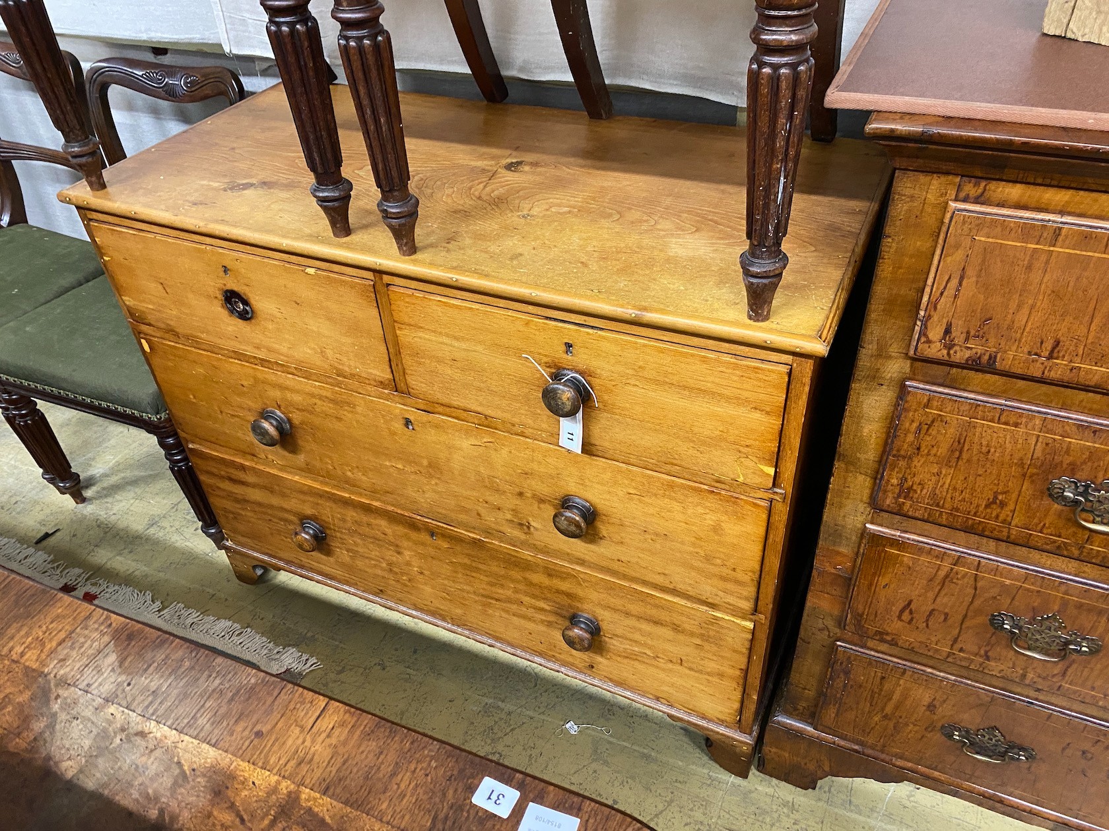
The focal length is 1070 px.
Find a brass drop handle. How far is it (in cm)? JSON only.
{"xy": [1043, 636], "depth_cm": 110.4}
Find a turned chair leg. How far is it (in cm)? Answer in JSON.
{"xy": [187, 479], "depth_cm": 166.4}
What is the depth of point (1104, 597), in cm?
105.2
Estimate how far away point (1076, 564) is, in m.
1.051
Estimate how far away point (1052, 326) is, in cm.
92.5
